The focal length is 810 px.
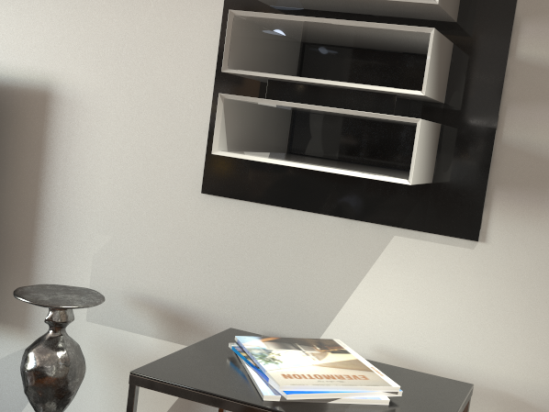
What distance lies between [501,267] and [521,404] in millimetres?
310

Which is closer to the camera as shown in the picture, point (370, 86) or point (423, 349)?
point (370, 86)

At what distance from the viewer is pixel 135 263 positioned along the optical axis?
2.14m

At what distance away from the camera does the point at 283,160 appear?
177 centimetres

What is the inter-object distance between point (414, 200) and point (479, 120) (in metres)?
0.23

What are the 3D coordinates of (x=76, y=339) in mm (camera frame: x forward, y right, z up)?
(2227, -540, -364)

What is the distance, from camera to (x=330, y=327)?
1943 mm

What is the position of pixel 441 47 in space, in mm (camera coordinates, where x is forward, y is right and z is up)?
(1676, 348, 331)

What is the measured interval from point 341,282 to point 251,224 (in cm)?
27

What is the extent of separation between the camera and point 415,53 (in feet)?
6.73

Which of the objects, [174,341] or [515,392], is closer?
[515,392]

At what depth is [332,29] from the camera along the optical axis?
1.78m

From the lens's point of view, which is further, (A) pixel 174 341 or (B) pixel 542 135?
(A) pixel 174 341

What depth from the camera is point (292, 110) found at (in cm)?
219

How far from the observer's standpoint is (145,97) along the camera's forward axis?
2.11 meters

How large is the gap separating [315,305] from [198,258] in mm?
332

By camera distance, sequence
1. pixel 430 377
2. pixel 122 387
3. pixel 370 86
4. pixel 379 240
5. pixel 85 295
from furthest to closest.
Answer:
pixel 122 387
pixel 85 295
pixel 379 240
pixel 430 377
pixel 370 86

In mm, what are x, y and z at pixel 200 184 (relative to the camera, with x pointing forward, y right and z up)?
(2059, -186, 53)

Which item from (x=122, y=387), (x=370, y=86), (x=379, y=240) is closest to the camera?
(x=370, y=86)

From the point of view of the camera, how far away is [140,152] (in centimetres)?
212

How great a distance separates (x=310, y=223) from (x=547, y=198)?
1.82 ft

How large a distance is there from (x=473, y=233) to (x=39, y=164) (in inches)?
46.8

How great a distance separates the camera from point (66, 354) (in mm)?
1968
